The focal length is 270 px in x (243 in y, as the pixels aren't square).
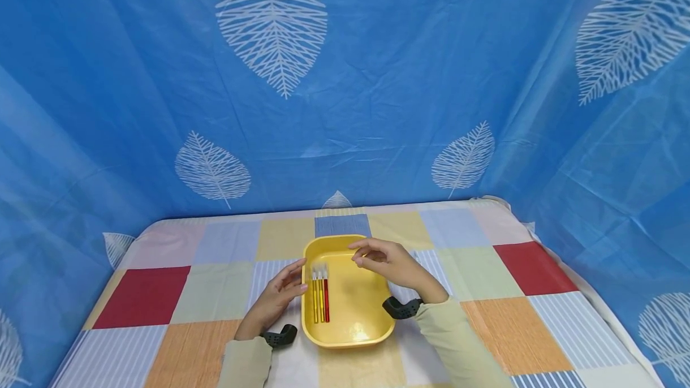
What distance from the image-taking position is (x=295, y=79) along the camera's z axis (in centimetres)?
48.7

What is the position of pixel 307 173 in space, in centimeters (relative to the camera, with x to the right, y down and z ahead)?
(-9.4, -5.7, 66.6)

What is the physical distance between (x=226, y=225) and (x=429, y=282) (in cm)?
53.2

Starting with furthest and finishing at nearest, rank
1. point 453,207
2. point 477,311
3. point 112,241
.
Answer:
1. point 453,207
2. point 112,241
3. point 477,311

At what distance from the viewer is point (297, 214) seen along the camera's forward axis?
0.726 m

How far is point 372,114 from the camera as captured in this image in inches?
22.41

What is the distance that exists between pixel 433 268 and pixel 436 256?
0.039 metres

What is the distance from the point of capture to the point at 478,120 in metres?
0.604

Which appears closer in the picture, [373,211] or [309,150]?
[309,150]

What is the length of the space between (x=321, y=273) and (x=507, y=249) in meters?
0.452

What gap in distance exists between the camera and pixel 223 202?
27.48 inches

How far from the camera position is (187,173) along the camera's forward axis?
0.609 meters

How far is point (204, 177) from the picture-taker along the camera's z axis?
2.044 ft

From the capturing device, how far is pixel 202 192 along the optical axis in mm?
660

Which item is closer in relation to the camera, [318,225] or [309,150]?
[309,150]

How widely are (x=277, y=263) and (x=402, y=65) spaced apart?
0.530 meters

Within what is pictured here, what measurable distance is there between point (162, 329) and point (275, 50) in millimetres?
605

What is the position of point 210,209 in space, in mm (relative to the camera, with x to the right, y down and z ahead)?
(-366, 46, 708)

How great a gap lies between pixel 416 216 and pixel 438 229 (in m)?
0.069

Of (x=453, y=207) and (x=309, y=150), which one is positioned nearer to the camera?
(x=309, y=150)

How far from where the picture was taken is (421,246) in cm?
65.5

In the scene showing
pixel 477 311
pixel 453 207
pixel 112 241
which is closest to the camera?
pixel 477 311

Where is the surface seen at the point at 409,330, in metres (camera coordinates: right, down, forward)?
(0.122, 0.287, 0.497)
